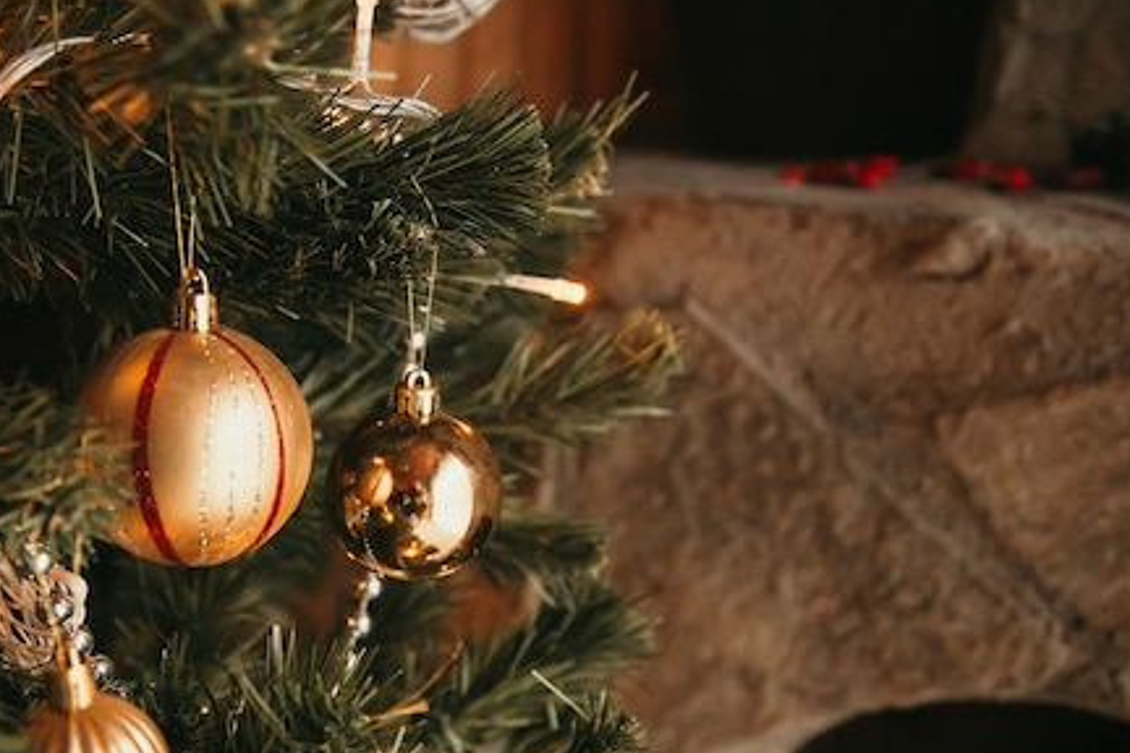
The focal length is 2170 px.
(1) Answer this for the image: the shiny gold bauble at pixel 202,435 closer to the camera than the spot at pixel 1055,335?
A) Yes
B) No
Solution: A
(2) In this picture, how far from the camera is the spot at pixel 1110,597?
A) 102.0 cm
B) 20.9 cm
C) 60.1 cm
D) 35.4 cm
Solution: A
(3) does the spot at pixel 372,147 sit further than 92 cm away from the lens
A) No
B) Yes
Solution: A
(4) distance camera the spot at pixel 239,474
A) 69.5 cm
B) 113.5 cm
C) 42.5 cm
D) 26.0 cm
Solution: A
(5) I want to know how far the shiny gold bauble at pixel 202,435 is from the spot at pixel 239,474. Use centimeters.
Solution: 1.8 cm
